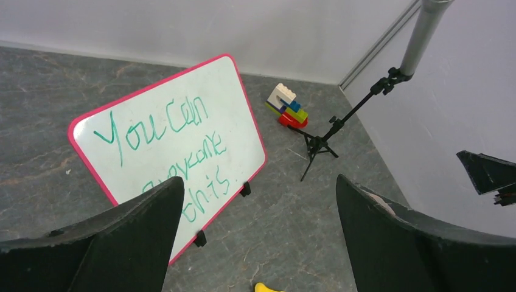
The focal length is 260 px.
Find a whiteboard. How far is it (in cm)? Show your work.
Location: (177, 129)
Endpoints: (146, 87), (206, 225)
Span in pixels = sqrt((206 - 146)^2 + (225 - 87)^2) = 150 px
Actual span ≈ 27.5 cm
Distance = focal length * actual span / span in pixels = 260 * 27.5 / 150 = 47.7 cm
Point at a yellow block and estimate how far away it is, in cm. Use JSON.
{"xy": [300, 115], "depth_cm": 78.8}
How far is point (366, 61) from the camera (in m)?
1.021
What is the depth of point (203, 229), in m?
0.505
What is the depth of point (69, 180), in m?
0.477
